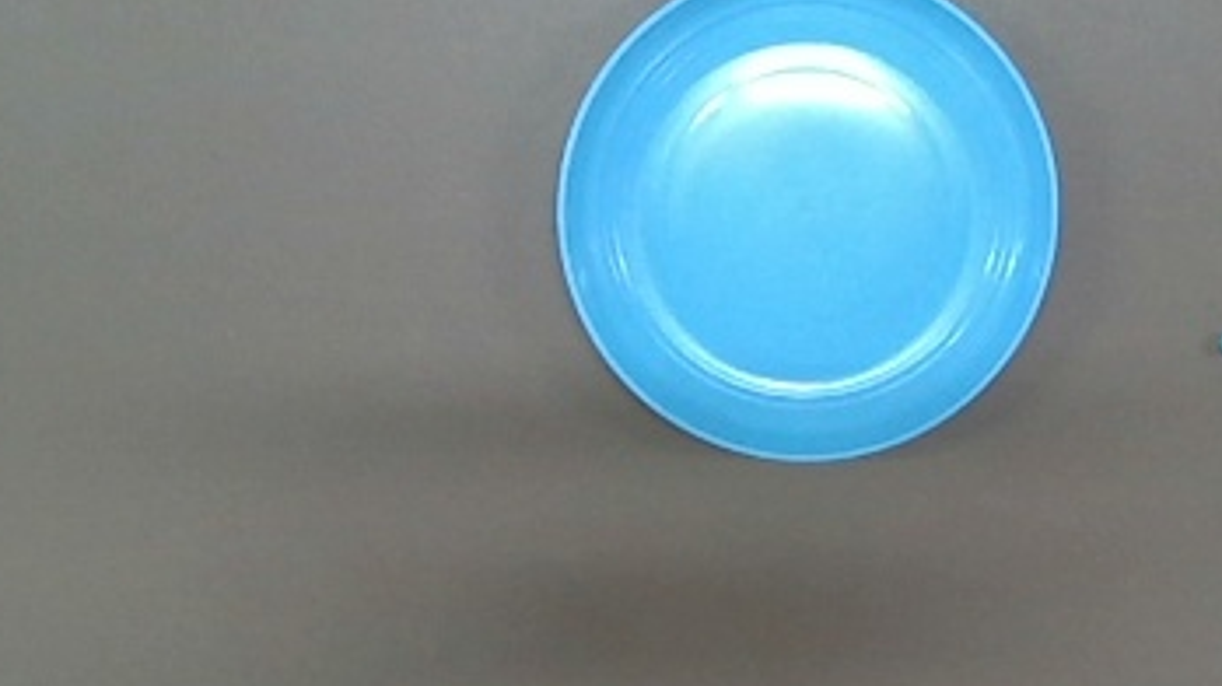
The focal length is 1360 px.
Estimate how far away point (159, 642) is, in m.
0.588
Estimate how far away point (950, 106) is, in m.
0.540
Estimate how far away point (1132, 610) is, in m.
0.589
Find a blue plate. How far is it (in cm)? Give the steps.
Position in the image: (807, 169)
Edges: (561, 210), (1055, 210)
Span in pixels = 1055 - 561 = 494 px
Real span ≈ 19.5 cm
Distance = focal length · real span / span in pixels = 1360 · 19.5 / 494 = 53.7 cm
